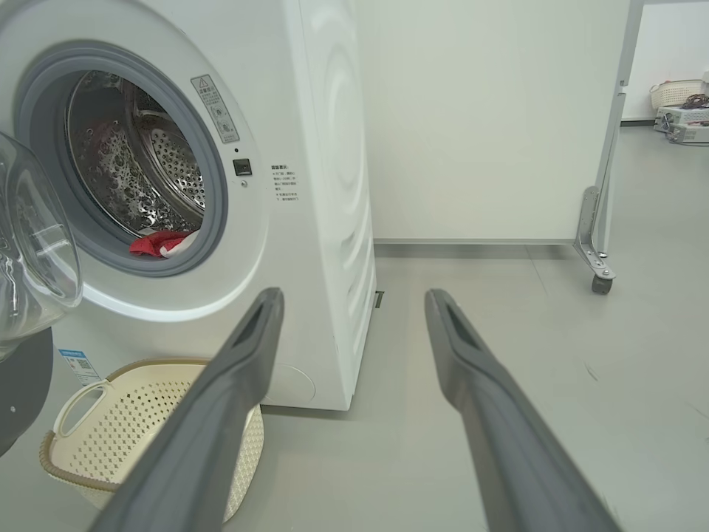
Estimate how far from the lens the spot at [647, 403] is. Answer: 58.3 cm
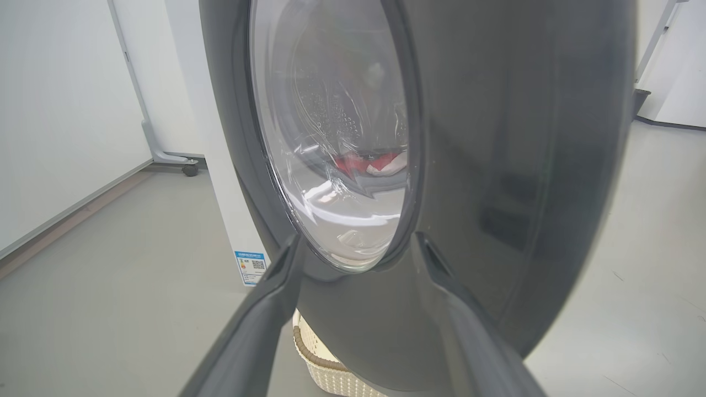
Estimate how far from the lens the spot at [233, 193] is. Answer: 50.4 cm
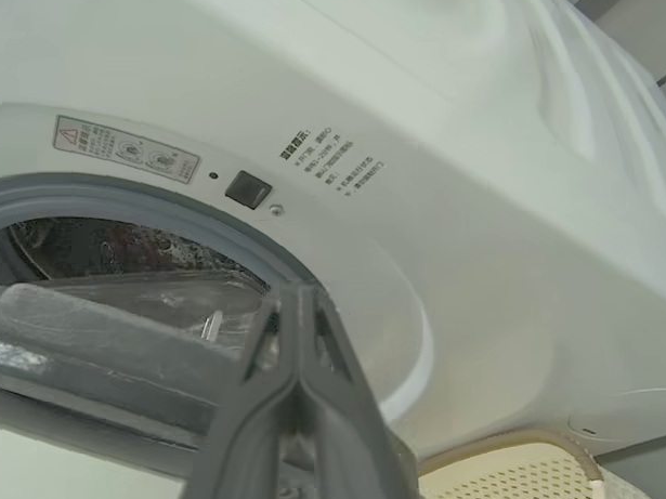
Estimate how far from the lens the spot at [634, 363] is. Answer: 37.2 cm
